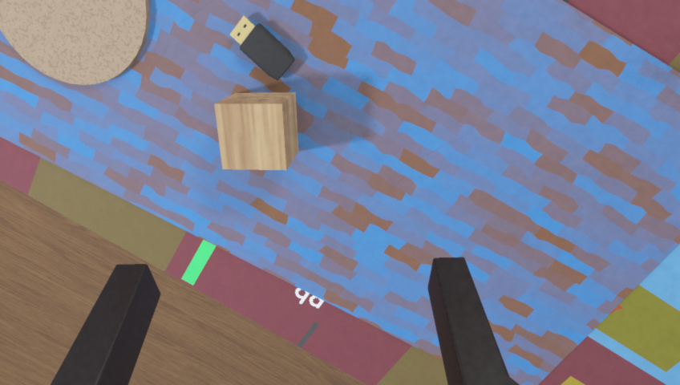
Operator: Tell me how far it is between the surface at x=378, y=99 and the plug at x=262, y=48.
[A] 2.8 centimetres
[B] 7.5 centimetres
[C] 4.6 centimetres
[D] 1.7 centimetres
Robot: [B] 7.5 centimetres
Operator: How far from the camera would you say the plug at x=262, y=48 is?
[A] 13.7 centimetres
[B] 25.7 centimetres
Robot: [B] 25.7 centimetres
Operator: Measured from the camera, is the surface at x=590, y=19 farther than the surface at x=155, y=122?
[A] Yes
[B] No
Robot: [B] No
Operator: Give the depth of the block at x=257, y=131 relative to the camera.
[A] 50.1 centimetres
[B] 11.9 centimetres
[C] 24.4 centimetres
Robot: [C] 24.4 centimetres
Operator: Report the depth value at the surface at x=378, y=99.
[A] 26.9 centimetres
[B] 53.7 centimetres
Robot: [A] 26.9 centimetres
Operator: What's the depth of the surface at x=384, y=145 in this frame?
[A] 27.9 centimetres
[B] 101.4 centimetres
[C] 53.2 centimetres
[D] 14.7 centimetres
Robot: [A] 27.9 centimetres
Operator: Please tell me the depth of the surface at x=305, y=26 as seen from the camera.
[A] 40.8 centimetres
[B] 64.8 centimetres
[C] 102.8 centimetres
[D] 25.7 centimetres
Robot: [D] 25.7 centimetres
